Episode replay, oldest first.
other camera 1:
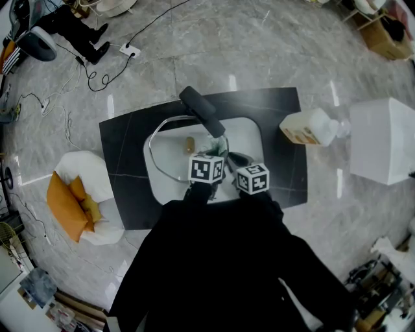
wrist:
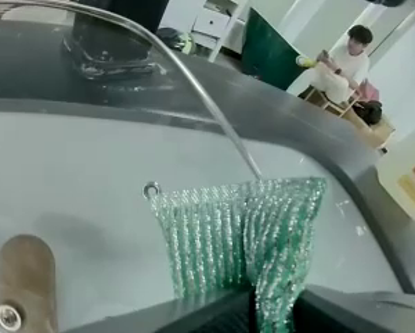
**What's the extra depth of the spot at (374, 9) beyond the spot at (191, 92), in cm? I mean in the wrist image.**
The spot at (374, 9) sits 184.1 cm further back.

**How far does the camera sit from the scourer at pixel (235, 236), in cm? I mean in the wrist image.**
It's about 9.9 cm away.

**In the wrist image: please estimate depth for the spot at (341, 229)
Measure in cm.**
It's roughly 15.7 cm from the lens.

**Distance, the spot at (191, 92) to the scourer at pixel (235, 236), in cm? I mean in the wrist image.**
They're about 10.4 cm apart.

